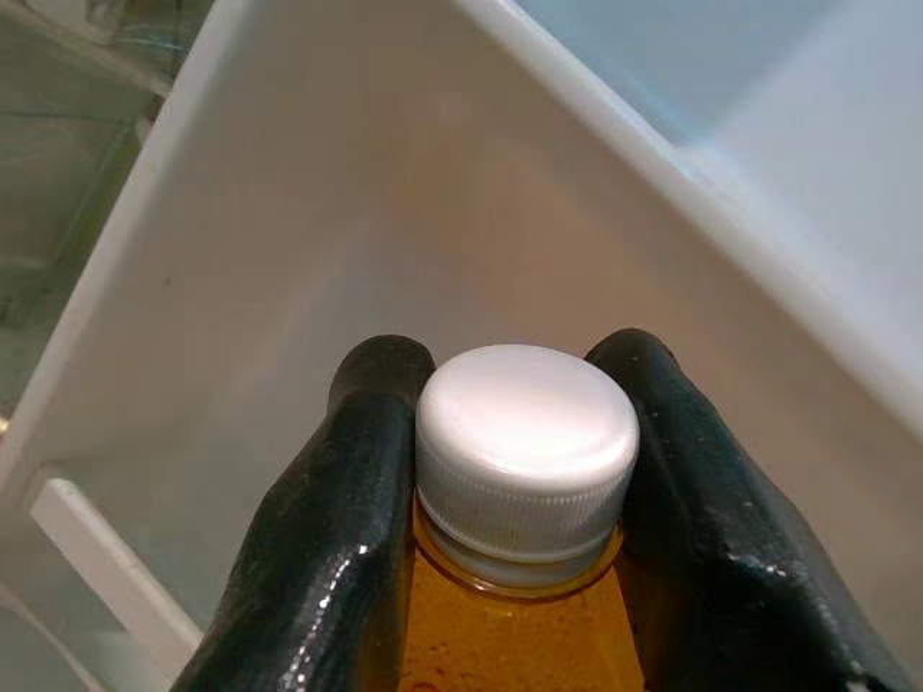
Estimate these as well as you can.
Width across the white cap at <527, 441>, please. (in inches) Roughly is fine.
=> 1 in
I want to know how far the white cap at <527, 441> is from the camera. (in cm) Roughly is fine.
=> 7 cm
